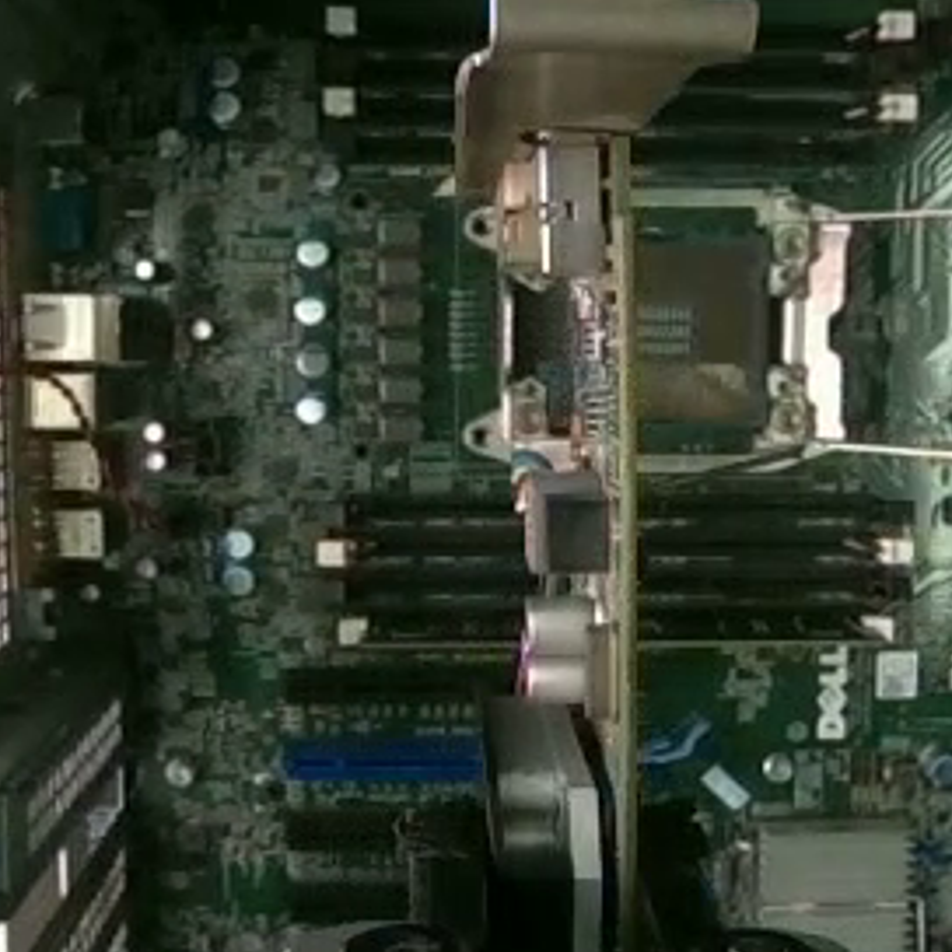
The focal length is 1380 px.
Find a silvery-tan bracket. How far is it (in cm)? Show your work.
Location: (603, 22)
Endpoints: (491, 31), (754, 31)
Size in the image = 754 - 491 = 263 px
True size ≈ 2.4 cm
Distance = focal length * true size / size in the image = 1380 * 2.4 / 263 = 12.6 cm
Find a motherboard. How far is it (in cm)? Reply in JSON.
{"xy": [897, 320], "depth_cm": 37.2}
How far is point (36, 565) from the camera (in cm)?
35.0
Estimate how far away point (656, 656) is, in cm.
37.9
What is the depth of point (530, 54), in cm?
12.7
